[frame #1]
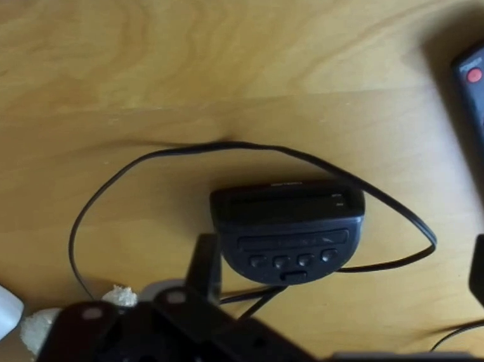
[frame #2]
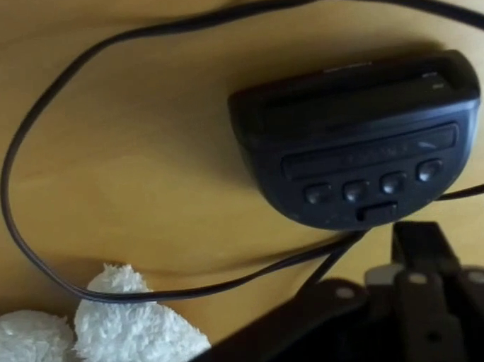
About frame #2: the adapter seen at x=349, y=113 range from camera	19cm.
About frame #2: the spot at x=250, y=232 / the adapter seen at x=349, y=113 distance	9cm.
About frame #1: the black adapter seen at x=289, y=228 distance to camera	28cm.
